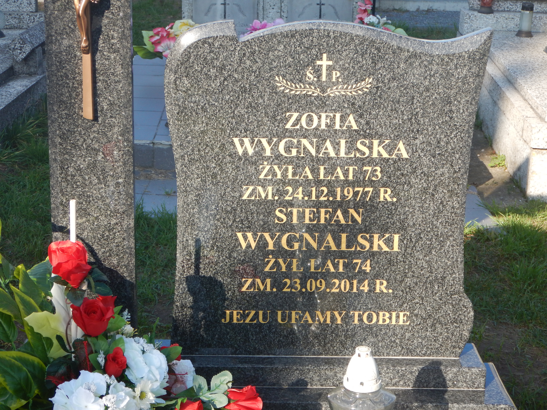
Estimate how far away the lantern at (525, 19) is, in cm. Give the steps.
Endpoints: (525, 1), (524, 37)
Real size: about 20.3 cm
Size in the image = sqrt((525 - 524)^2 + (37 - 1)^2) = 36 px
Focal length: about 1140 px
Depth = focal length * real size / size in the image = 1140 * 20.3 / 36 = 642.8 cm
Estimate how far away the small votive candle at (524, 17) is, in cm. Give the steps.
Endpoints: (525, 1), (524, 37)
Real size: about 20.3 cm
Size in the image = sqrt((525 - 524)^2 + (37 - 1)^2) = 36 px
Depth = focal length * real size / size in the image = 1140 * 20.3 / 36 = 642.8 cm
